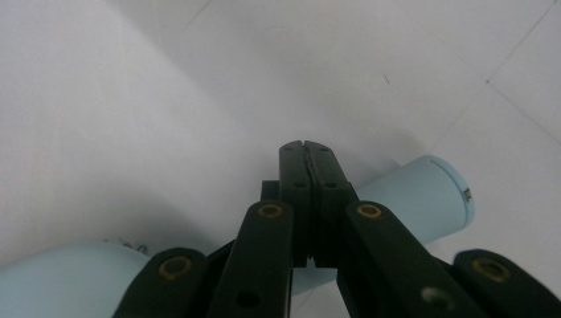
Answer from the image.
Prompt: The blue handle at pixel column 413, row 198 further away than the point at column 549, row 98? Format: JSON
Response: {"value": false}

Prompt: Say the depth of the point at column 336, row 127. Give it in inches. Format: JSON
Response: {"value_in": 5.1}

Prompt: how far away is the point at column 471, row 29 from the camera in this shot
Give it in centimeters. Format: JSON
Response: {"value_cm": 13.4}

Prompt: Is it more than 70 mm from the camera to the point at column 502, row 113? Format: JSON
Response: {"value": true}

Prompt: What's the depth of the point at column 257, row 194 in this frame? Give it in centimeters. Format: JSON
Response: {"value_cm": 12.6}

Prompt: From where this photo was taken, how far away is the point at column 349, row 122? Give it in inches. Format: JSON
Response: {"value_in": 5.1}

